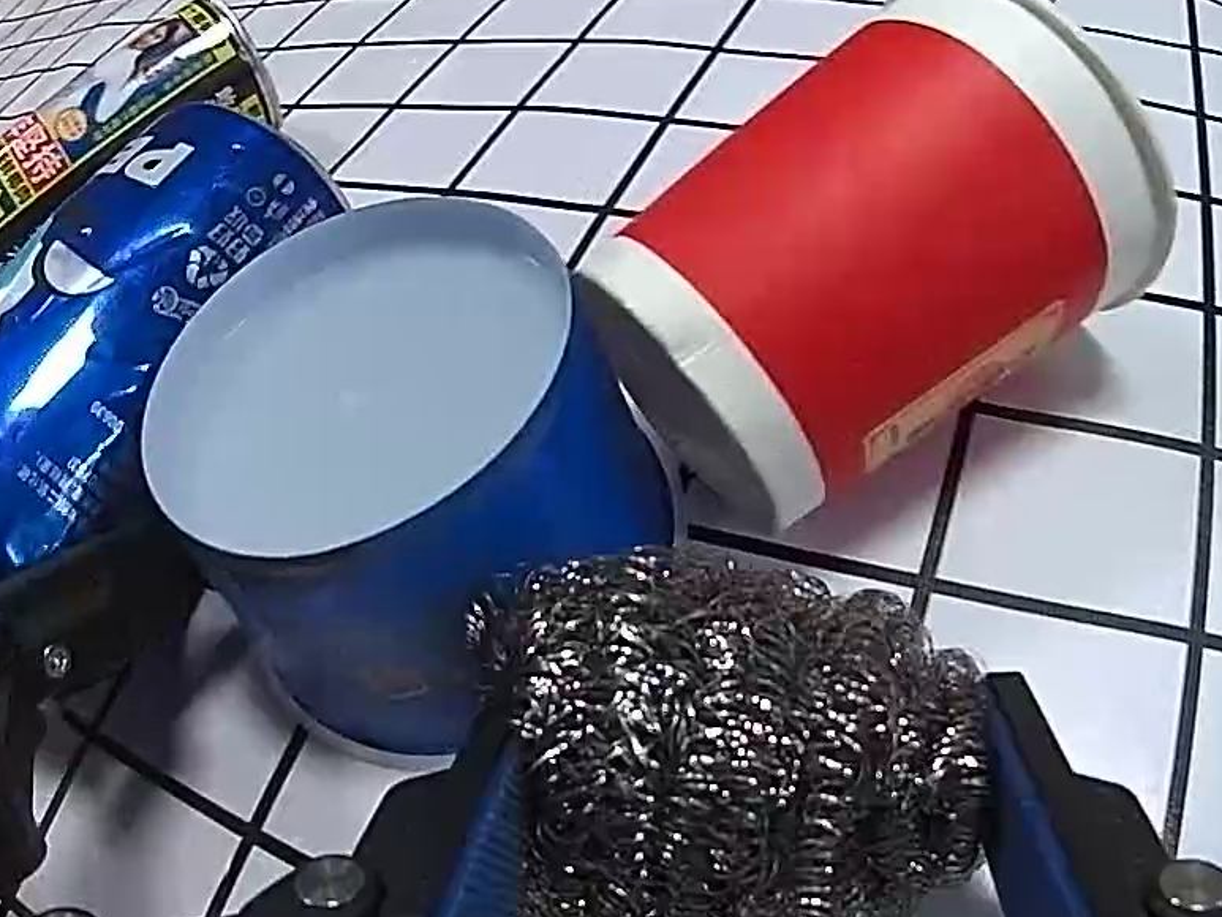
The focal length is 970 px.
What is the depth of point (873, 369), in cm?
13.3
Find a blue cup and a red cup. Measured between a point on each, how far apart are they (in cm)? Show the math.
Blue cup: pixel (389, 421), depth ≈ 11.9 cm
Red cup: pixel (960, 185), depth ≈ 13.2 cm
Gap in the image plane ≈ 8.3 cm
Depth gap = 13.2 - 11.9 = 1.3 cm
Straight-line distance = sqrt(gap in the image plane^2 + depth gap^2) = sqrt(8.3^2 + 1.3^2) = 8.4 cm
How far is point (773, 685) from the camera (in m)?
0.097
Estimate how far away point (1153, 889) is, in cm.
7.1
